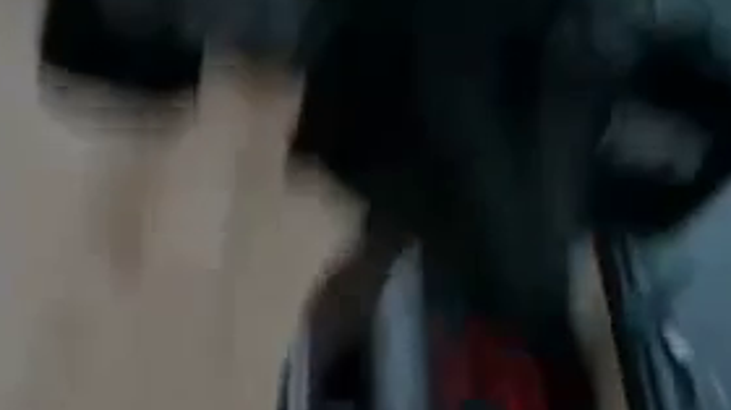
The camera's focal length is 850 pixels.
**Question:** So how far away from us is the spot at 559,118 in this picture? A rough figure will do. Answer in a sentence.
**Answer:** In this image, the depth of the spot at 559,118 is roughly 19 cm.

**Question:** does the spot at 298,301 exceed 86 cm in distance from the camera
**Answer:** No

**Question:** How far would I have to move to get from the spot at 559,118 to the spot at 100,288 in a straight line? A rough figure will do. Answer in a sentence.
**Answer:** Measured in 3D, the distance from the spot at 559,118 to the spot at 100,288 is 33 cm.

**Question:** What is the distance between the camera and the spot at 186,364? A rough figure will do. Answer in a sentence.
**Answer:** Measured from the camera, the spot at 186,364 is 44 cm away.

**Question:** Find the depth of the spot at 643,369. A rough figure will do. Answer in a sentence.
**Answer:** The distance from the camera to the spot at 643,369 is 59 cm.

**Question:** Guess how far the spot at 630,406 is from the lens. A rough figure will do. Answer in a sentence.
**Answer:** The distance from the camera to the spot at 630,406 comes out to 58 cm.

